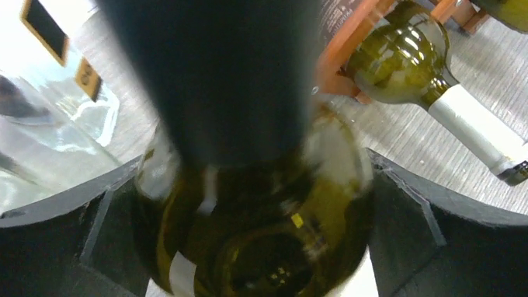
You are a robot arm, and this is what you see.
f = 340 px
Sliding the camera sideways to get the wine bottle at (397, 65) out of the shot quickest, which way should it move, left or right?
Answer:
Left
Would a sideways shift to the camera's right take the gripper away from or toward the wine bottle at (397, 65)?
Answer:
Toward
